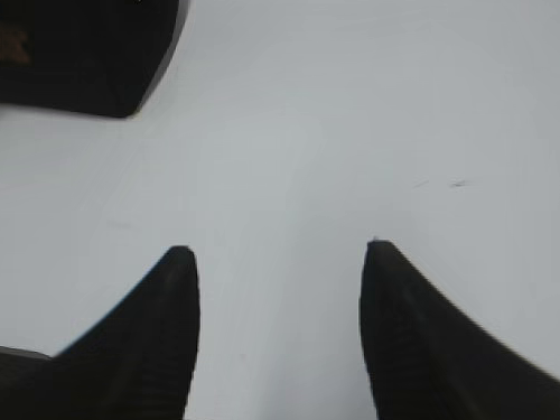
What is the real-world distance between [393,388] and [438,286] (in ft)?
0.86

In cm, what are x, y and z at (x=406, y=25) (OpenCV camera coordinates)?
(10.5, -15.4, 44.9)

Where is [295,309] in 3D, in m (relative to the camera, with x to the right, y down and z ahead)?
(0.009, 0.061, 0.344)

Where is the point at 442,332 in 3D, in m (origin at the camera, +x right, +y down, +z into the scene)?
(0.025, 0.018, 0.085)

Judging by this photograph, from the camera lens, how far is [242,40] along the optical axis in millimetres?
445

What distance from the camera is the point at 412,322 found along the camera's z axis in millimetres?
88

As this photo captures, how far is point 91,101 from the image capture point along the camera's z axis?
0.40 metres

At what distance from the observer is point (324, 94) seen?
41.9cm

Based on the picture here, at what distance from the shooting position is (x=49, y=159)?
1.306ft

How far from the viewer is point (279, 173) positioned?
388 mm

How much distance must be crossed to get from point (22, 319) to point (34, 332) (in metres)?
0.01

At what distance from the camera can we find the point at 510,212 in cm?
37.0

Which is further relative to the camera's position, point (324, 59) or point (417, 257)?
point (324, 59)

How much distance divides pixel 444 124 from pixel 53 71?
28.2 centimetres

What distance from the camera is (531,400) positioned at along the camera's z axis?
0.221 ft

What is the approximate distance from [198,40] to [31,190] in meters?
0.17

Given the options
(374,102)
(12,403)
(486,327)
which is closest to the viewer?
(12,403)

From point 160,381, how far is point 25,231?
323 millimetres

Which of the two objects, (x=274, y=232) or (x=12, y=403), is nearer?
(x=12, y=403)

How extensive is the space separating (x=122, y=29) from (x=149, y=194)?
0.11 m

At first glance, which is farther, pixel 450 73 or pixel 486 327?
pixel 450 73

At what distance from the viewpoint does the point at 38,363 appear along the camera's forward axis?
33.3 cm

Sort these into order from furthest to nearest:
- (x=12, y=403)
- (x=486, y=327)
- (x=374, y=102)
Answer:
(x=374, y=102), (x=486, y=327), (x=12, y=403)
